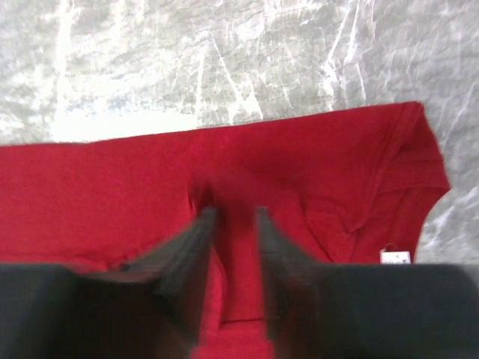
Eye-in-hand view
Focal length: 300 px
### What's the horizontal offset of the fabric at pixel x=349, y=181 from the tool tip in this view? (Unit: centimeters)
Right 8.2 centimeters.

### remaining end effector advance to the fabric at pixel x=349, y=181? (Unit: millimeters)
57 millimeters.

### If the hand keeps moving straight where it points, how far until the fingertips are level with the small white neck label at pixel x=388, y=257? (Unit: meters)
0.017 meters.

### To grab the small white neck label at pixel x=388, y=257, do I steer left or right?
Right.

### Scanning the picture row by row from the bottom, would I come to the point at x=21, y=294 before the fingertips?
Yes.

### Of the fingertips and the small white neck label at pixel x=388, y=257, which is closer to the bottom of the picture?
The small white neck label at pixel x=388, y=257.

